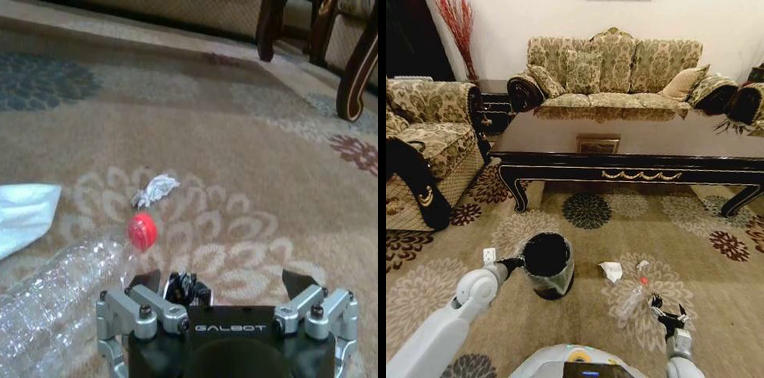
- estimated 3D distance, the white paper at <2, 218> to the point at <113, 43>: 951 millimetres
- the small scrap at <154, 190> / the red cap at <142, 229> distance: 108 millimetres
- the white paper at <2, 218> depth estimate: 273 millimetres
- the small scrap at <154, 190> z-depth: 388 millimetres
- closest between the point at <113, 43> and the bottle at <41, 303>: the bottle at <41, 303>
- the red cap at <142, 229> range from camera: 285 millimetres
